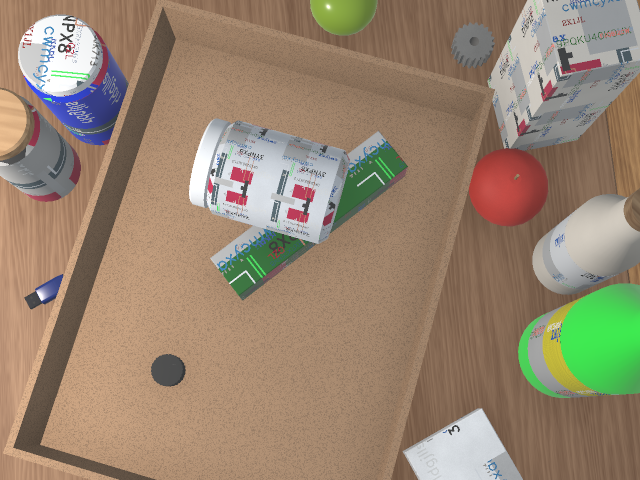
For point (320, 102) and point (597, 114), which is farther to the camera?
point (320, 102)

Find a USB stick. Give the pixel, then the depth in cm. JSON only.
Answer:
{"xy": [44, 292], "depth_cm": 83.2}

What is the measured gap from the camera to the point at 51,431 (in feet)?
2.680

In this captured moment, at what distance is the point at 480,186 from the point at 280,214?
0.181 metres

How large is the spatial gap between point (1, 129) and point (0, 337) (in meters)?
0.214

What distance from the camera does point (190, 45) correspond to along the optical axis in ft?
2.889

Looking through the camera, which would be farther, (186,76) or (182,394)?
(186,76)

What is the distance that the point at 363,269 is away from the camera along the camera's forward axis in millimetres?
842

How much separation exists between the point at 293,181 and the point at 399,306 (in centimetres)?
17.1

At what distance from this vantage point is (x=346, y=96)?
871 millimetres

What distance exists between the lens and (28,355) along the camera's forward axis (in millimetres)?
832

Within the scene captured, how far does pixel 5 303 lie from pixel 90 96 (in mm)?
218

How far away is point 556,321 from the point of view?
2.328ft

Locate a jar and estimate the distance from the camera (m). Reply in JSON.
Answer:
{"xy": [269, 179], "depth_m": 0.737}

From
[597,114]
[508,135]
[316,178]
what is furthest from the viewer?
[508,135]

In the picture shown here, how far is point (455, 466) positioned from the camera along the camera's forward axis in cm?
78.7

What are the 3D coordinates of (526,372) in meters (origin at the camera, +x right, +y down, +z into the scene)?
(0.179, 0.115, 0.813)

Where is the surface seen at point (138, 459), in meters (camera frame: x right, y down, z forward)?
(-0.157, 0.190, 0.812)

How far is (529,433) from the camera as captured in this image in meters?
0.818
